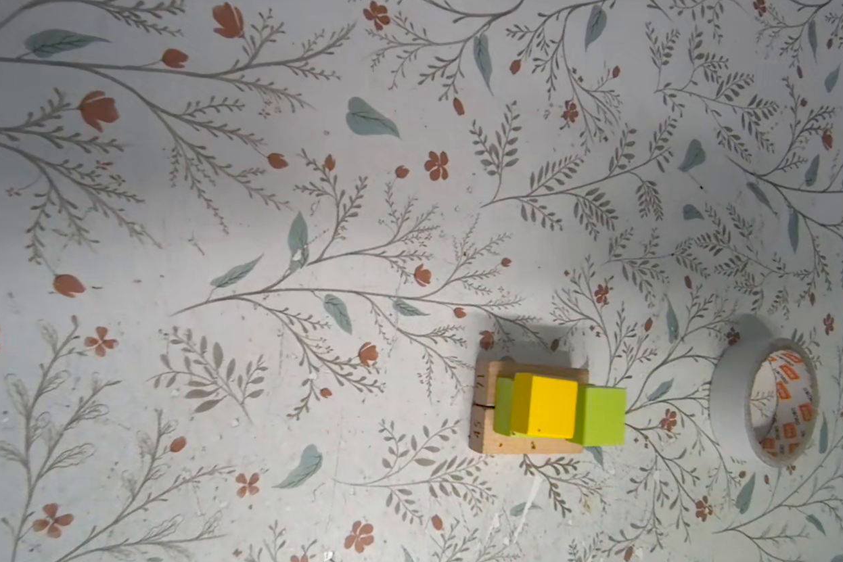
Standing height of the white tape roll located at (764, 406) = 25 mm
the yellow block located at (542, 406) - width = 35 mm
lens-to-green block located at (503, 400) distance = 255 mm
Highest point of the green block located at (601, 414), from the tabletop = 45 mm
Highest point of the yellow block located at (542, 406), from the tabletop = 45 mm
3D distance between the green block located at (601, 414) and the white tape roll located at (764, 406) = 231 mm
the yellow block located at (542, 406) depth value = 238 mm
